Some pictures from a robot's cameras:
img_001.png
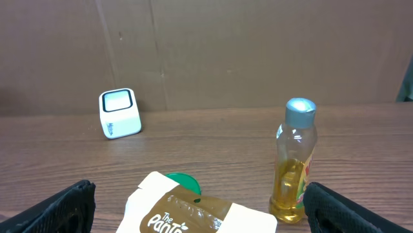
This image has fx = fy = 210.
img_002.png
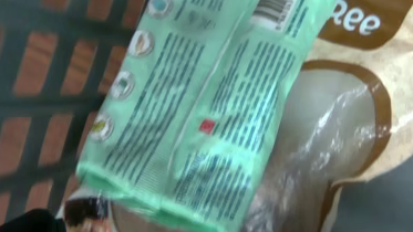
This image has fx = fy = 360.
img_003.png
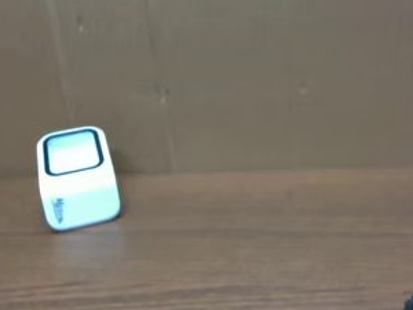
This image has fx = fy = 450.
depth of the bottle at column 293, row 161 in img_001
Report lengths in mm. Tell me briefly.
Close to 243 mm.
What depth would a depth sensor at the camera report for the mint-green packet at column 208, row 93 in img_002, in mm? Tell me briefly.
Depth: 138 mm.
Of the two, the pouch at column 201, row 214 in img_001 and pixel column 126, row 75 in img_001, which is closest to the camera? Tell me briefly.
That's the pouch at column 201, row 214 in img_001.
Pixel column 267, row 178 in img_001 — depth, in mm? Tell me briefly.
356 mm, roughly.
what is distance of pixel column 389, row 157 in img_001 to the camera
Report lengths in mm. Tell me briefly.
It's about 381 mm away.
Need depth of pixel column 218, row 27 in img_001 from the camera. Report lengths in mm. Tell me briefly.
Roughly 537 mm.
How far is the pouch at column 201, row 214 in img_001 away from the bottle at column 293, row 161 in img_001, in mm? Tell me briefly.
roughly 125 mm
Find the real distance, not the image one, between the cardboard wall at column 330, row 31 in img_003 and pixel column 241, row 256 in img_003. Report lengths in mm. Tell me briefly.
Roughly 303 mm in a straight line.
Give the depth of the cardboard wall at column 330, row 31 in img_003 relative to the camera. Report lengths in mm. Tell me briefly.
The depth is 560 mm.
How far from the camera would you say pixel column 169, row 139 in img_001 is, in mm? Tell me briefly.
Maybe 494 mm.
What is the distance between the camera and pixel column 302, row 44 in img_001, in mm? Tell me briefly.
534 mm from the camera.
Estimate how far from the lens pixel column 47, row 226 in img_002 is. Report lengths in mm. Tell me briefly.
98 mm or so.
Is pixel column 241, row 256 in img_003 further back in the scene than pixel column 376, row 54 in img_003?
no
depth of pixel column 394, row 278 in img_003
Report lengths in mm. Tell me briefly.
Estimated at 402 mm.
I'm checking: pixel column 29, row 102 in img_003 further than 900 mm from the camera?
no
